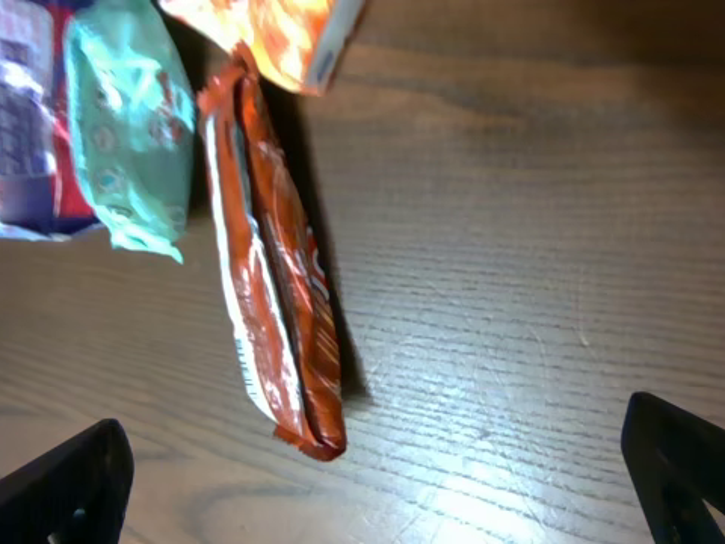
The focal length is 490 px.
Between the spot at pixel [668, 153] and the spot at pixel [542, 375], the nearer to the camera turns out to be the spot at pixel [668, 153].
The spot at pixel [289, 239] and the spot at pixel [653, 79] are 143 mm apart.
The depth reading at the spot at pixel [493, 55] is 181 mm.
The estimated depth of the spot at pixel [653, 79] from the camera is 165 mm.
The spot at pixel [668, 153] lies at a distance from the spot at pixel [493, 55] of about 71 mm.
